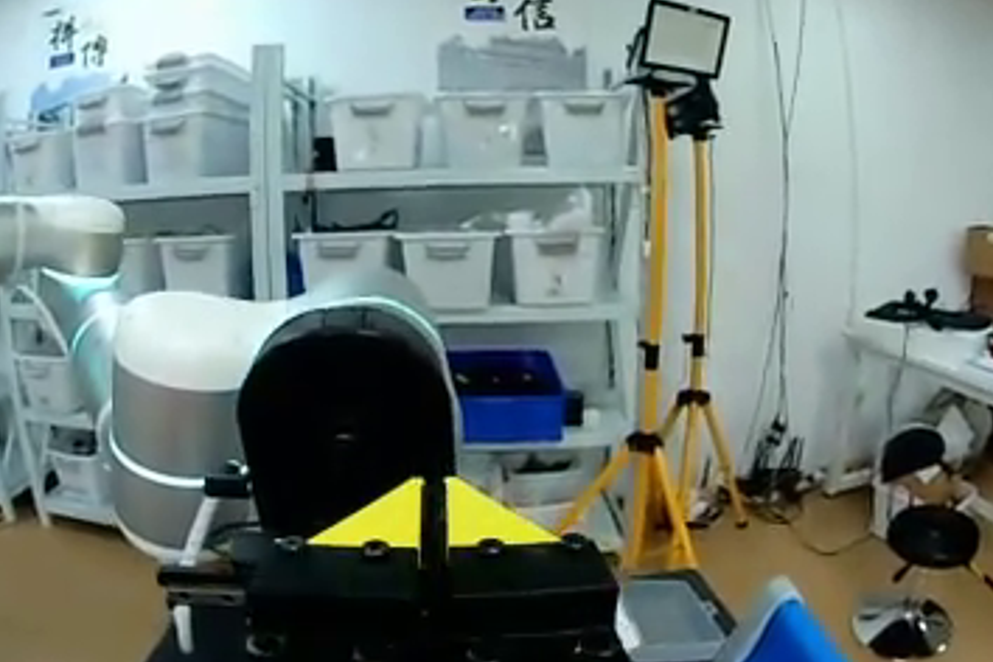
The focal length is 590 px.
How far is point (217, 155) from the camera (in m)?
1.888
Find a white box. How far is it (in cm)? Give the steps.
Pixel: (447, 262)
Endpoints: (447, 231), (447, 307)
Size in pixels = 307 − 231 = 76 px
Real size ≈ 22.5 cm
Distance from the camera = focal length × real size / size in pixels = 590 × 22.5 / 76 = 174.7 cm
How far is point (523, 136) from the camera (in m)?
1.834
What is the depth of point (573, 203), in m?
1.585
